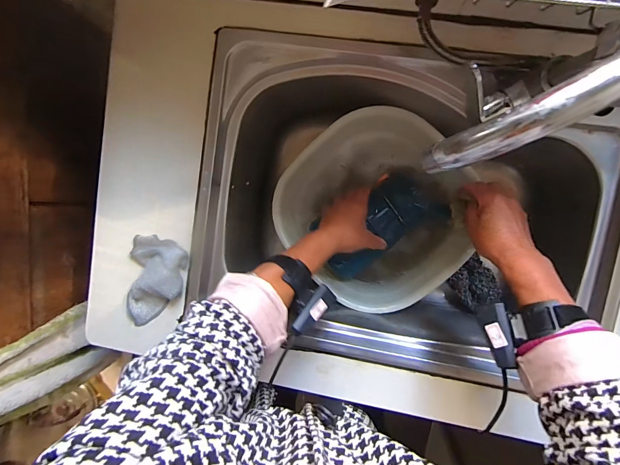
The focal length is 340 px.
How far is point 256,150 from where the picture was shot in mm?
551

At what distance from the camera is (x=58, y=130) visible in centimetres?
60.8

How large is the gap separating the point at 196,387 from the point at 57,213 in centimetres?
56.2

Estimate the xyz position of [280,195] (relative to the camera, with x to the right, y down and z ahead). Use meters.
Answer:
(-0.050, -0.062, 0.566)

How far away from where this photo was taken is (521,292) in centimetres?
35.8

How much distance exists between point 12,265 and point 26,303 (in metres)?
0.076

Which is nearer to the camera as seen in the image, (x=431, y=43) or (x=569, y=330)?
(x=569, y=330)

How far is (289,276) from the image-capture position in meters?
0.388

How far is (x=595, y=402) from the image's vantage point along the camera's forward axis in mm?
277

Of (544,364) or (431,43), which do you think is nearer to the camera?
(544,364)

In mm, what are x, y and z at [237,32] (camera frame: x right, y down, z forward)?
(-101, -279, 471)

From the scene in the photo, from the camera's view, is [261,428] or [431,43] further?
[431,43]

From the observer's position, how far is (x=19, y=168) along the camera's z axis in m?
0.560

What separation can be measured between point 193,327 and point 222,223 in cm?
22.4

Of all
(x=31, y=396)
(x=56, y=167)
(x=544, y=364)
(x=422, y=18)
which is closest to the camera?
(x=544, y=364)

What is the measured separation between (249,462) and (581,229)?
1.895 ft

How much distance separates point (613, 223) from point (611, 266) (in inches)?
2.18

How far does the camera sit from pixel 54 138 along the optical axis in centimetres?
60.6

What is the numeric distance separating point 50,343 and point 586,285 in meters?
0.862

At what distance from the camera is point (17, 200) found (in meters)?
0.561

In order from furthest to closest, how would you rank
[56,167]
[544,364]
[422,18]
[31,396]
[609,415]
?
[56,167] → [31,396] → [422,18] → [544,364] → [609,415]

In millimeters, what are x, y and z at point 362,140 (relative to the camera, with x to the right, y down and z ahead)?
(88, -154, 566)

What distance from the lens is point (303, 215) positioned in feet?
2.026
